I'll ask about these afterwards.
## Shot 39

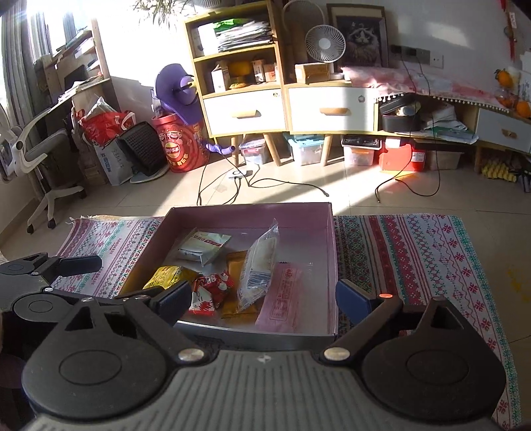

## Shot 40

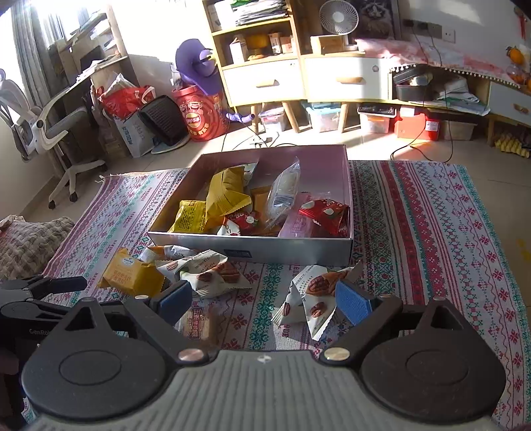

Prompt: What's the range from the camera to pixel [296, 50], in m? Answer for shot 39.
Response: 0.890 meters

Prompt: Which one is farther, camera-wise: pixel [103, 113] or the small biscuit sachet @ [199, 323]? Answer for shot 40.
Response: Pixel [103, 113]

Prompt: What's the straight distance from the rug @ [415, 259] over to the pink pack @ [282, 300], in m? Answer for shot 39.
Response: 0.194 meters

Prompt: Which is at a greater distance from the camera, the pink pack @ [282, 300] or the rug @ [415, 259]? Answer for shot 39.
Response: The rug

